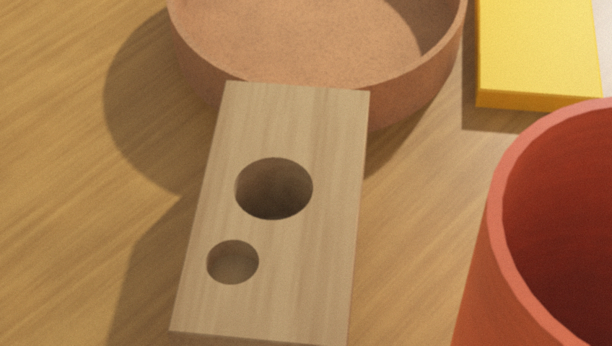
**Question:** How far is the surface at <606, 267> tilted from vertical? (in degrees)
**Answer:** 0

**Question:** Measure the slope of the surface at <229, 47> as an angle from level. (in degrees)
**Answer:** 0

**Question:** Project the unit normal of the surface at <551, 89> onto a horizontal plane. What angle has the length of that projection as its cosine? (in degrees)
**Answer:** 90

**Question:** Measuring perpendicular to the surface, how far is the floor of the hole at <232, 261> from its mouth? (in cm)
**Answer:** 0.8

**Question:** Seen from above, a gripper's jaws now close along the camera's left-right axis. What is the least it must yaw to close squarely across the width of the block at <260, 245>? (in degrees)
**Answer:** 7

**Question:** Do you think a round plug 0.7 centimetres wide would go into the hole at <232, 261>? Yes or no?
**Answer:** yes

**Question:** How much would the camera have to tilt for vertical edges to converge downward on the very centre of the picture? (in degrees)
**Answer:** 39

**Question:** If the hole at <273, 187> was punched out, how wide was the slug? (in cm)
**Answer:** 2.5

